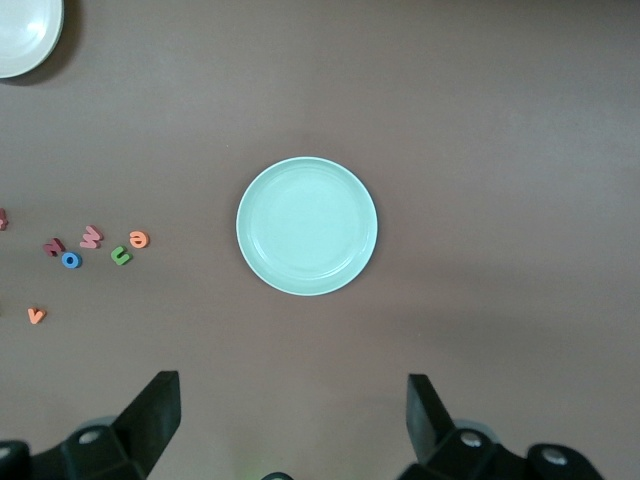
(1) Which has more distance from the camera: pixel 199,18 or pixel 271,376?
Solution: pixel 271,376
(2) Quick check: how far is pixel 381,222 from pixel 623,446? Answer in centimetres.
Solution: 55 cm
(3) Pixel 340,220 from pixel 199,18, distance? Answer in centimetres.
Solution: 33 cm
